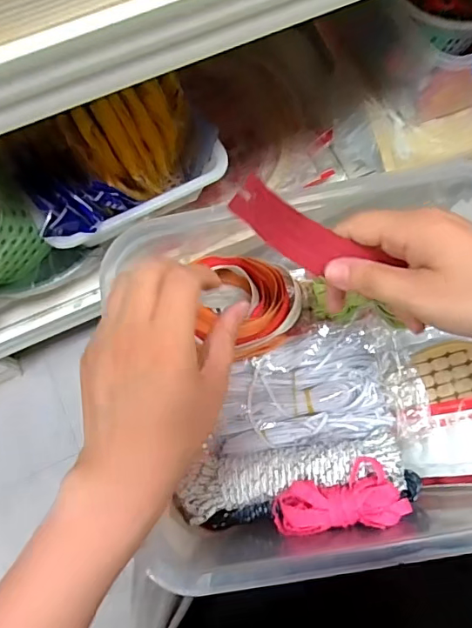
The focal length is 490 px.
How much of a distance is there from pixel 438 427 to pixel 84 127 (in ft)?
1.740

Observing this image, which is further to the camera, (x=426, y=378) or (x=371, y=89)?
(x=371, y=89)

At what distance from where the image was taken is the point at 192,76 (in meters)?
0.780

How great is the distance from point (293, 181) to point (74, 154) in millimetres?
330

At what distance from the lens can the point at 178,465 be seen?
249 mm

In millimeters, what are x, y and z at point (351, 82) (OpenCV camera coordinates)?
(186, -373, 780)

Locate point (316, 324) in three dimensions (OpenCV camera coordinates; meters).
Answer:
(0.068, 0.009, 0.409)

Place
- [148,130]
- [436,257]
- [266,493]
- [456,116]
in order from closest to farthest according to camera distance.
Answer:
[436,257]
[266,493]
[148,130]
[456,116]

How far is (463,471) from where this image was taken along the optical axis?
36.9 centimetres

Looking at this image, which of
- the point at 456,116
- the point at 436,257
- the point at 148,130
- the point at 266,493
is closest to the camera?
the point at 436,257

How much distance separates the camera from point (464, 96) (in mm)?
750

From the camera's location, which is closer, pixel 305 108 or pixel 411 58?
pixel 411 58

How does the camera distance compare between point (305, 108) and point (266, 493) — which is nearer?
point (266, 493)

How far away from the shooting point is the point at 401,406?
0.378m

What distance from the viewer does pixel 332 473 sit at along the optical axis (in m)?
0.347

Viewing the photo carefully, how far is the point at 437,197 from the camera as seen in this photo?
1.217 feet

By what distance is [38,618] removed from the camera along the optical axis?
0.231 metres

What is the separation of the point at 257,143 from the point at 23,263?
1.315ft

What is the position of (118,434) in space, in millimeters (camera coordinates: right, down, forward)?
(-59, 61, 244)

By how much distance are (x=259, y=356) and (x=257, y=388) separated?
28mm

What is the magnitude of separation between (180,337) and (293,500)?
16.9cm

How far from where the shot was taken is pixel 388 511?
0.316 metres

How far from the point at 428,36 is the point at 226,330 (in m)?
0.594
